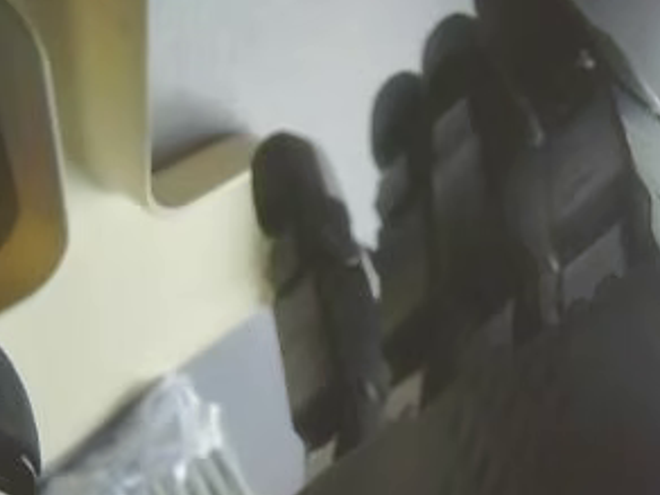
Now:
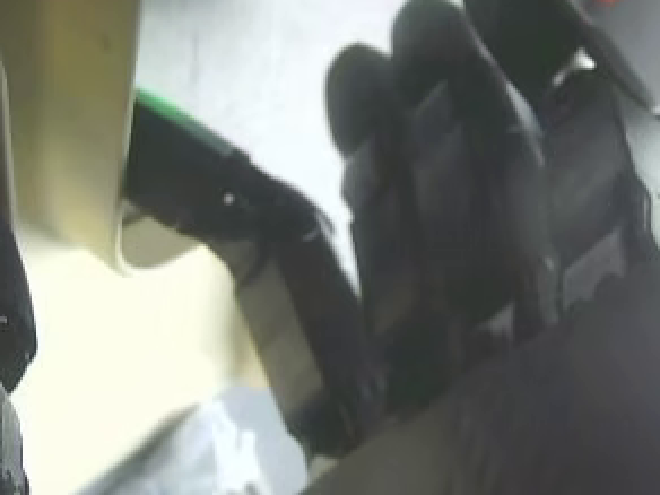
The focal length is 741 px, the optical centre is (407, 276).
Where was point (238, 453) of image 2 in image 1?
[203, 425]
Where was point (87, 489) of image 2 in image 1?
[57, 452]
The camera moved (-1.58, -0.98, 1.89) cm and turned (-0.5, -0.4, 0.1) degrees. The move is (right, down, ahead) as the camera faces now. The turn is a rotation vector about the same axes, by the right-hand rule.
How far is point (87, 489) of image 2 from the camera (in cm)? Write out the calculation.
Same point in image 1: (57, 452)
Lens distortion: small
Corrected for the turn = (57, 452) rotated by (0.5, 0.4, -0.1) degrees = (64, 445)
Shift in y = 445 - 489 = -44 px
Pixels from centre = 445 - 276 = 169 px
Depth = (focal length * move down - pixels from centre * move ahead) / shift = (741 * (-0.98) - 169 * 1.89) / (-44) = (-726.18 - 319.41) / (-44) = -1045.59 / (-44) = 23.8 cm
